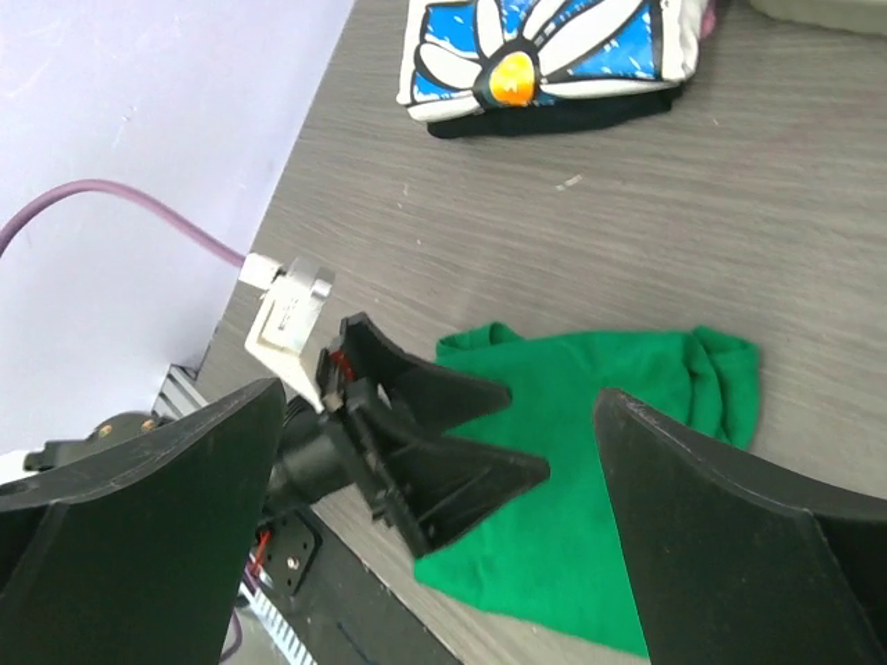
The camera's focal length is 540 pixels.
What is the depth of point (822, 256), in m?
0.321
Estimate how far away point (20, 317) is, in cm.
63.1
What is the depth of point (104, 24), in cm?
59.0
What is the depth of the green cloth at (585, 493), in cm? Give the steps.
Real span ≈ 18.9 cm
Opposite edges: (571, 633), (603, 331)
Span in the image = √((603 - 571)² + (633 - 331)²) = 304 px
Distance = focal length × real span / span in the image = 540 × 18.9 / 304 = 33.6 cm
